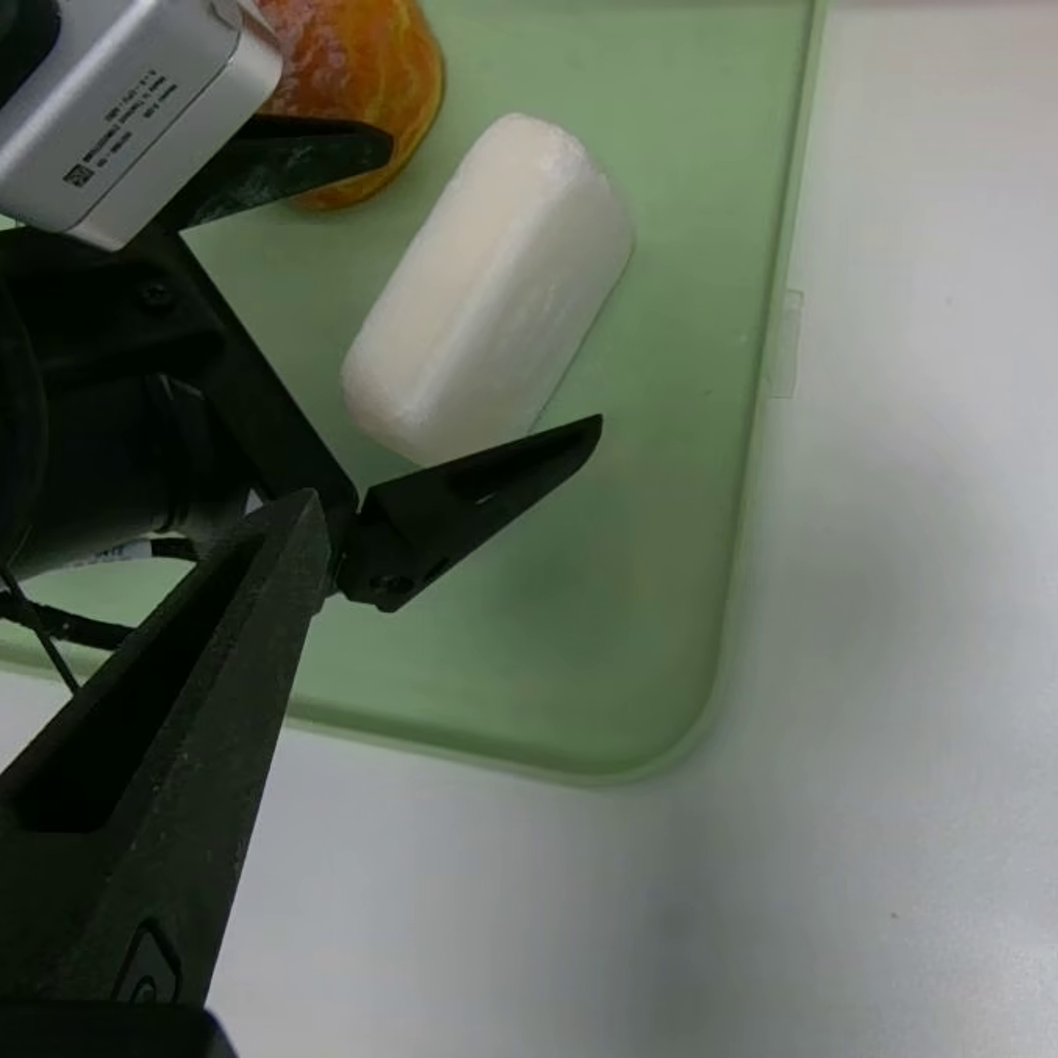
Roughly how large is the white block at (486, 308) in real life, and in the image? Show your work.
Physical span ≈ 8.4 cm
Edge pixels: (401, 452), (583, 148)
Apparent span = √((583 − 401)² + (452 − 148)²) = 354 px
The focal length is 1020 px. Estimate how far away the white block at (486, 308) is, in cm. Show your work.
Distance = focal length × physical span ÷ apparent span = 1020 × 8.4 ÷ 354 = 24.2 cm
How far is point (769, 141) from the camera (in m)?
0.284
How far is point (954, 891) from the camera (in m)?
0.243
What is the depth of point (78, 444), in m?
0.177
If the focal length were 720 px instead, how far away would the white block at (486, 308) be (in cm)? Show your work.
Distance = focal length × physical span ÷ apparent span = 720 × 8.4 ÷ 354 = 17.1 cm
